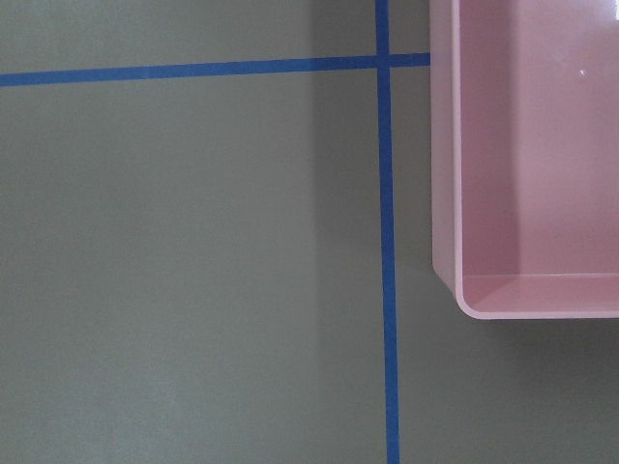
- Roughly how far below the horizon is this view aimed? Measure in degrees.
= 87
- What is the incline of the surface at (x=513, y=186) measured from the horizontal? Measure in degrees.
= 1
